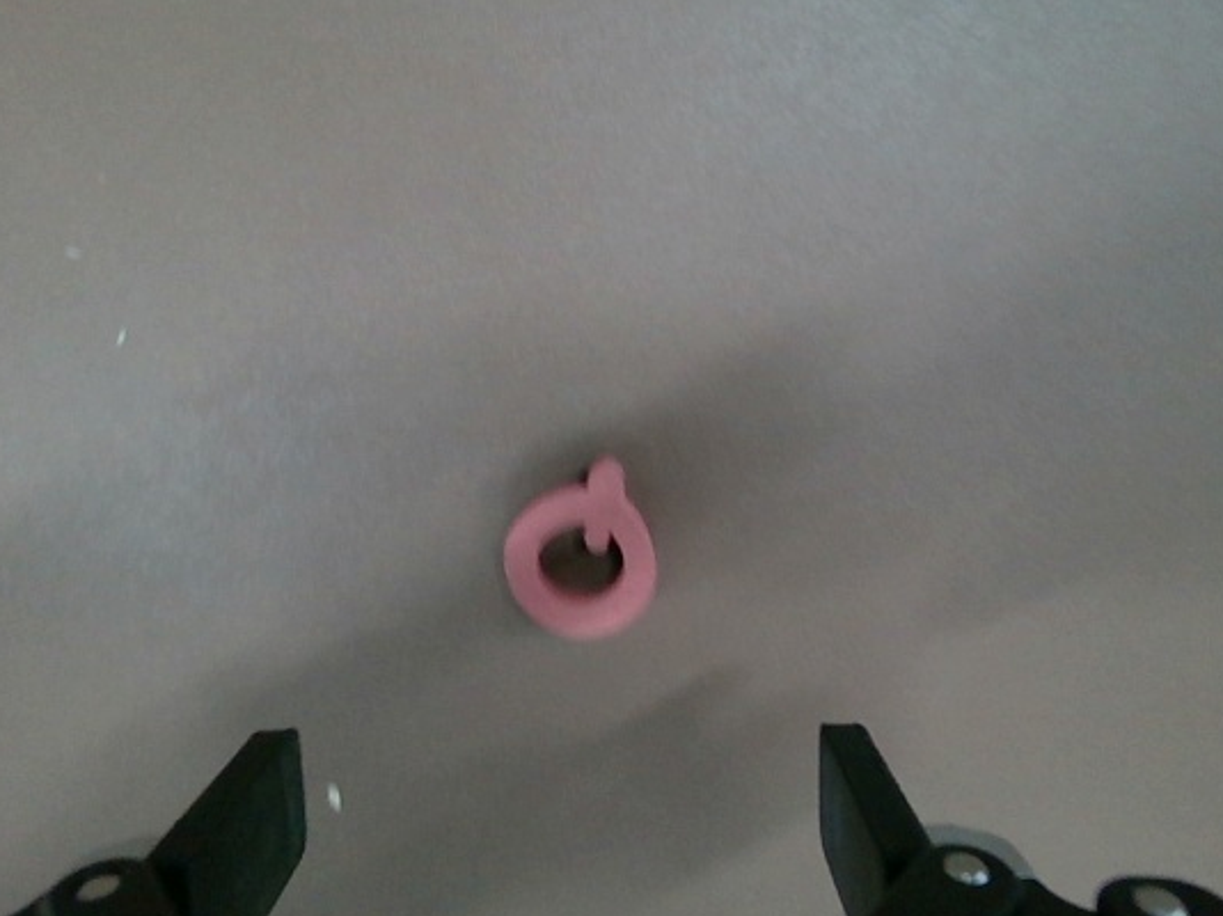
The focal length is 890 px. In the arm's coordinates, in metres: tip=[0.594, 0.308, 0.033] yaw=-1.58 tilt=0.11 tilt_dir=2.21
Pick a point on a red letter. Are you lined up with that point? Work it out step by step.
Red letter: pixel (578, 559)
Where the gripper would land: (584, 653)
Error right in the image ≈ 0.000 m
Error up in the image ≈ 0.023 m
Image right, in the arm's axes = (cos(yaw), sin(yaw)) = (cos(-1.58), sin(-1.58)) = (-0.009, -1.000)
Image up, in the arm's axes = (-sin(yaw), cos(yaw)) = (1.000, -0.009)
Move = error right · image right + error up · image up = 0.000 · (-0.009, -1.000) + 0.023 · (1.000, -0.009) = (0.023, 0.000) m
Goal = tip + move = (0.594, 0.308) + (0.023, 0.000) = (0.617, 0.308) m
Distance to move = √(0.023² + 0.000²) = 0.023 m
Lined up (within 0.02 m)? 0.023 ≥ 0.02, so no
